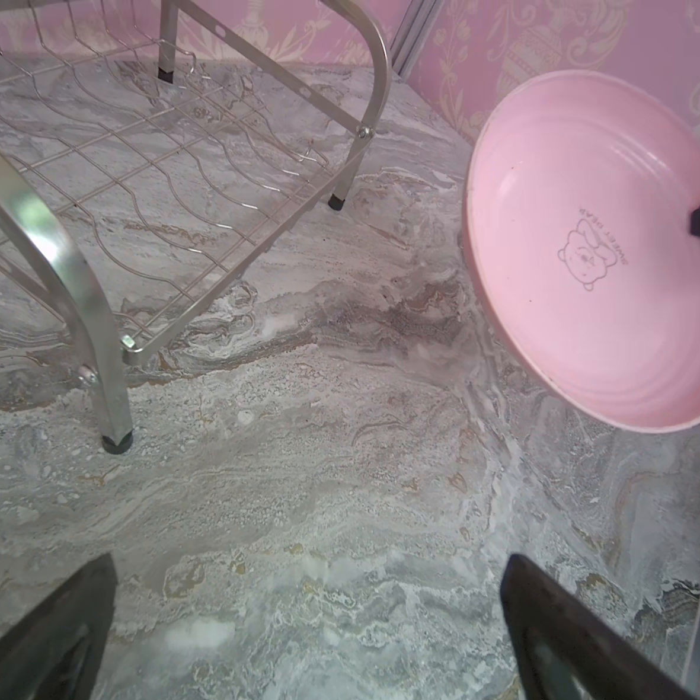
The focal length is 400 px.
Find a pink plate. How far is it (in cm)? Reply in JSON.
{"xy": [622, 304], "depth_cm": 24.4}
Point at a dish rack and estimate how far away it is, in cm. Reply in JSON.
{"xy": [49, 149], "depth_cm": 33.1}
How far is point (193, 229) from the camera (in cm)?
34.1
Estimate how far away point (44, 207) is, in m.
0.12
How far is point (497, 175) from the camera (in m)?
0.23
